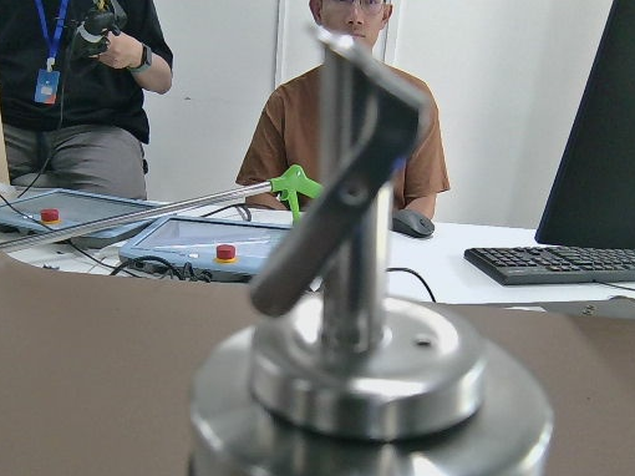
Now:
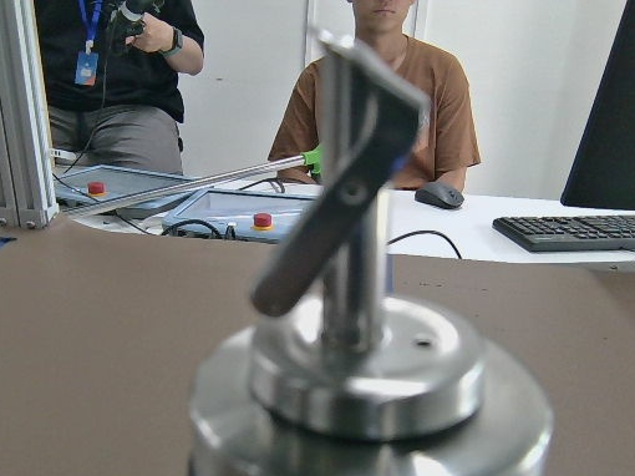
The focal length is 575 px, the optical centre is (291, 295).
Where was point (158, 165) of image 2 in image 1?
[121, 188]
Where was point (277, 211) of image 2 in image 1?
[243, 239]
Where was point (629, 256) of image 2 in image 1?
[603, 292]
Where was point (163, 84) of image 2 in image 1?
[127, 103]
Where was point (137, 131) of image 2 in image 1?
[99, 152]
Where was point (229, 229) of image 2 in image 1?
[186, 265]
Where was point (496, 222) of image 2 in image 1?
[467, 252]
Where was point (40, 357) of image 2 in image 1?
out of view
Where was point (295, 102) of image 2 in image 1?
[264, 125]
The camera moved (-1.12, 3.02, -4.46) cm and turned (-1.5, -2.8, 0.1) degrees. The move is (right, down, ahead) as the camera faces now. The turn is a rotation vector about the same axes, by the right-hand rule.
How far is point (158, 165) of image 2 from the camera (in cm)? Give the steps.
In image 1: (121, 188)
Lens distortion: small
Without the rotation = (121, 188) rotated by (1.5, 2.8, -0.1) degrees = (150, 174)
Parallax in y = 174 − 165 = 9 px, too small to triangulate
Depth by eye ≈ 143.2 cm
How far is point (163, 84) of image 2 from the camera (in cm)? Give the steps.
In image 1: (127, 103)
Lens distortion: small
Without the rotation = (127, 103) rotated by (1.5, 2.8, -0.1) degrees = (155, 89)
Parallax in x = 155 − 163 = -8 px, too small to triangulate
Depth by eye ≈ 163.6 cm
